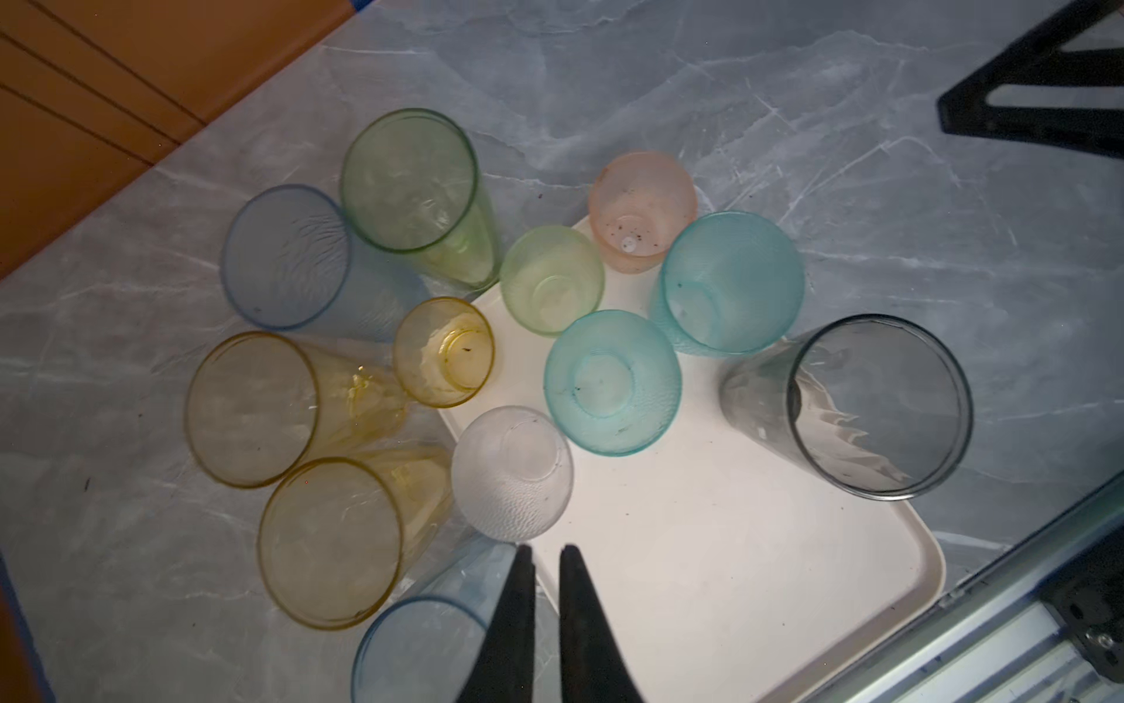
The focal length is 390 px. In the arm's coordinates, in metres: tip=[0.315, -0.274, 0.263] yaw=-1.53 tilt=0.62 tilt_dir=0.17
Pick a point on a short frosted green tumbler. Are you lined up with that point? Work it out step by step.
Short frosted green tumbler: at (552, 280)
Going straight down, the gripper lands at: (566, 473)
Error right in the image ≈ -0.008 m
Error up in the image ≈ 0.118 m
Image right, in the arm's axes = (cos(yaw), sin(yaw)) = (cos(-1.53), sin(-1.53)) = (0.041, -0.999)
Image up, in the arm's axes = (-sin(yaw), cos(yaw)) = (0.999, 0.041)
Move = error right × image right + error up × image up = -0.008 × (0.041, -0.999) + 0.118 × (0.999, 0.041) = (0.118, 0.013) m
Goal = tip + move = (0.315, -0.274) + (0.118, 0.013) = (0.433, -0.261) m
Distance to move = √(0.118² + 0.013²) = 0.119 m
Lined up (within 0.02 m)? 0.119 ≥ 0.02, so no
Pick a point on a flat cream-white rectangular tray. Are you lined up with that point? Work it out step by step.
Flat cream-white rectangular tray: at (729, 579)
Going straight down, the gripper lands at: (566, 473)
Error right in the image ≈ 0.125 m
Error up in the image ≈ -0.090 m
Image right, in the arm's axes = (cos(yaw), sin(yaw)) = (cos(-1.53), sin(-1.53)) = (0.041, -0.999)
Image up, in the arm's axes = (-sin(yaw), cos(yaw)) = (0.999, 0.041)
Move = error right × image right + error up × image up = 0.125 × (0.041, -0.999) + (-0.090) × (0.999, 0.041) = (-0.085, -0.129) m
Goal = tip + move = (0.315, -0.274) + (-0.085, -0.129) = (0.230, -0.403) m
Distance to move = √((-0.085)² + (-0.129)²) = 0.154 m
Lined up (within 0.02 m)? 0.154 ≥ 0.02, so no
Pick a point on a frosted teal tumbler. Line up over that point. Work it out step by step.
Frosted teal tumbler: at (610, 382)
Going straight down, the gripper lands at: (566, 473)
Error right in the image ≈ 0.027 m
Error up in the image ≈ 0.050 m
Image right, in the arm's axes = (cos(yaw), sin(yaw)) = (cos(-1.53), sin(-1.53)) = (0.041, -0.999)
Image up, in the arm's axes = (-sin(yaw), cos(yaw)) = (0.999, 0.041)
Move = error right × image right + error up × image up = 0.027 × (0.041, -0.999) + 0.050 × (0.999, 0.041) = (0.051, -0.025) m
Goal = tip + move = (0.315, -0.274) + (0.051, -0.025) = (0.366, -0.299) m
Distance to move = √(0.051² + (-0.025)²) = 0.057 m
Lined up before moving (within 0.02 m)? 0.057 ≥ 0.02, so no
